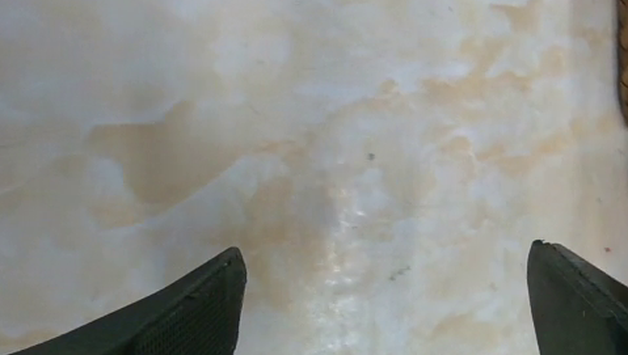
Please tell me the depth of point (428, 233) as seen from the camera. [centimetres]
About 21.1 centimetres from the camera.
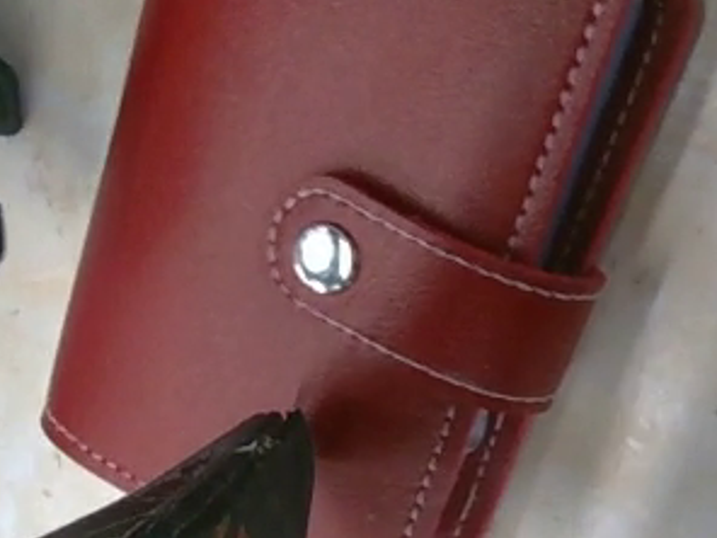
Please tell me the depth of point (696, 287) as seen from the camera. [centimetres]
About 14.7 centimetres from the camera.
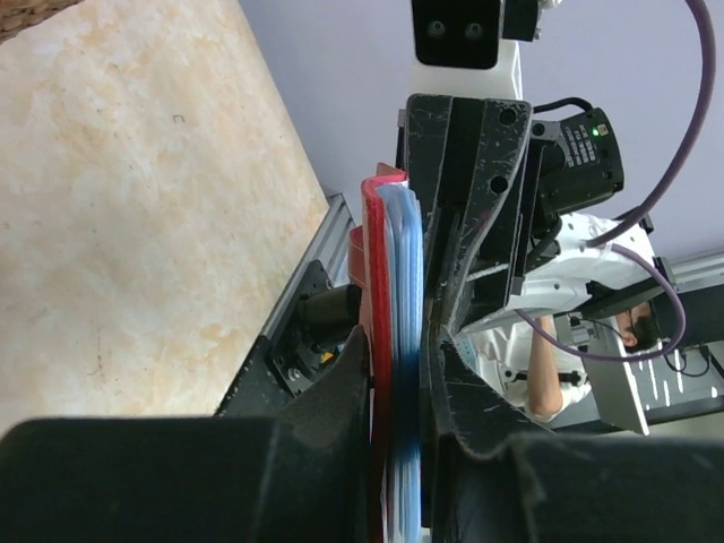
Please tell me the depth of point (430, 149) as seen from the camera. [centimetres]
About 22.1 centimetres from the camera.
